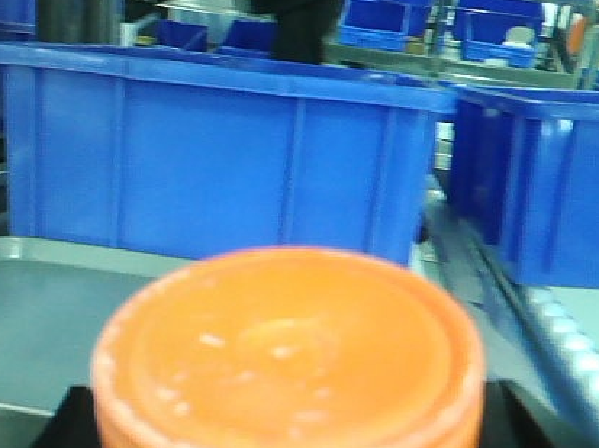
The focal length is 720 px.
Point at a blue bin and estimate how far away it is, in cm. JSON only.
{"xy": [187, 154], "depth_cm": 54.9}
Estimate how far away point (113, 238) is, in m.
0.572
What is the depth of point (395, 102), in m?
0.512
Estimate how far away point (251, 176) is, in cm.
55.0
